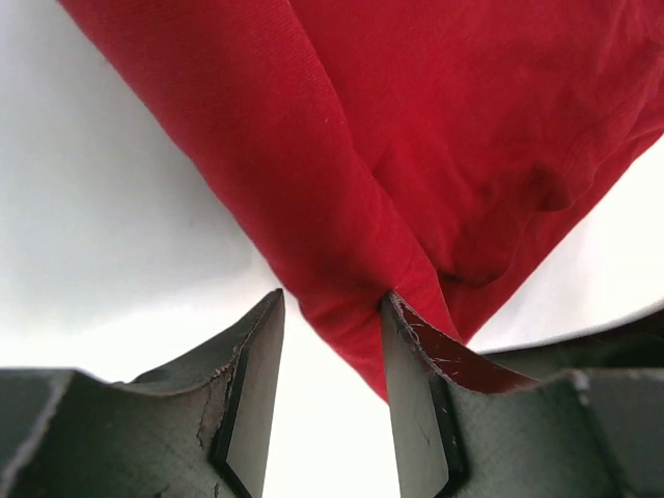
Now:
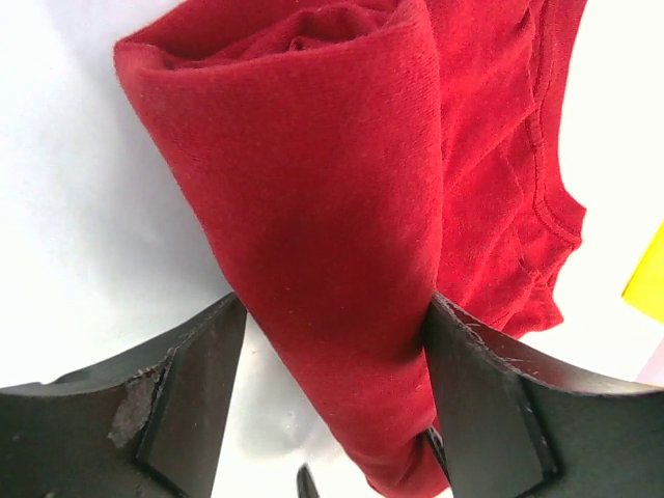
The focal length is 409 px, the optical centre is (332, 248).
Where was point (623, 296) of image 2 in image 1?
out of view
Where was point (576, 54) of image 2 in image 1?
out of view
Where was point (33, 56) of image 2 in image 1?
out of view
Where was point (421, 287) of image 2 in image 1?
moved
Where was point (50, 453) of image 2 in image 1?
on the gripper
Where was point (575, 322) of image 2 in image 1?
[646, 245]
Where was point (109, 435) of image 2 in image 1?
on the gripper
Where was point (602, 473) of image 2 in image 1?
on the gripper
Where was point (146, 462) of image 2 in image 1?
on the gripper
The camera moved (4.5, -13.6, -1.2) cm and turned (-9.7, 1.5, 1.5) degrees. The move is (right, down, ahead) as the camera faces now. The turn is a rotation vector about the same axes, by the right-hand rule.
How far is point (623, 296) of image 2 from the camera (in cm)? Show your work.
In image 1: out of view, so can't triangulate
Estimated depth: about 40.6 cm
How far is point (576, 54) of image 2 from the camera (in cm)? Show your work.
In image 1: out of view, so can't triangulate
Estimated depth: about 20.4 cm
